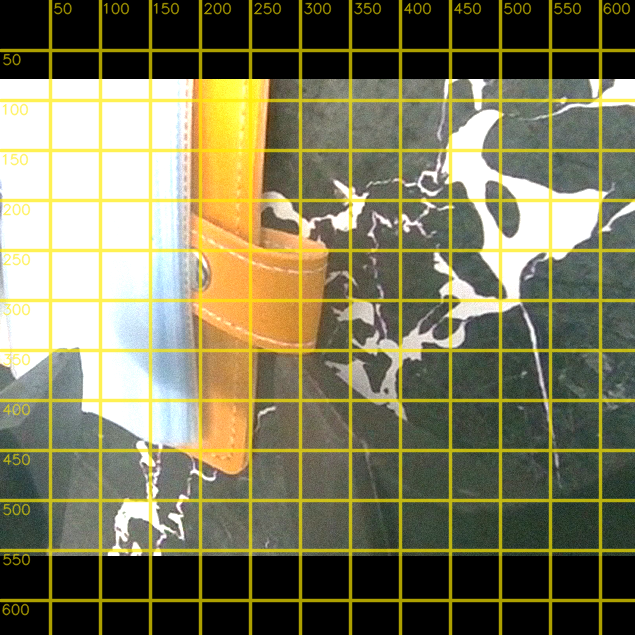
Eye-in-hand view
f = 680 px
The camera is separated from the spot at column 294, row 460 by 0.12 m.
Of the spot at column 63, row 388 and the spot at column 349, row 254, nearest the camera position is the spot at column 63, row 388.
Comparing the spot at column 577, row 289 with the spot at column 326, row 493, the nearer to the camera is the spot at column 326, row 493.
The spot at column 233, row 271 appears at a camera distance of 0.13 m.
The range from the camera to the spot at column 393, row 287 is 0.14 m.
